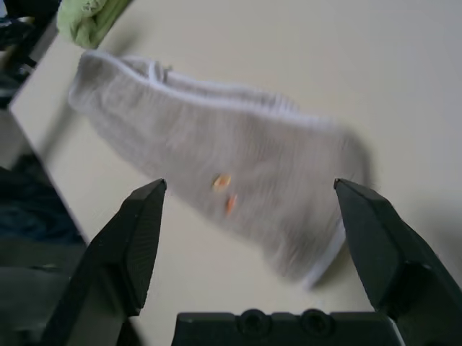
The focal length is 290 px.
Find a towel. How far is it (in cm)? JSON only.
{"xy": [255, 163], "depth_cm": 25.6}
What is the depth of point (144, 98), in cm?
35.0
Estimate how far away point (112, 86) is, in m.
0.388
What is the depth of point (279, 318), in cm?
6.3
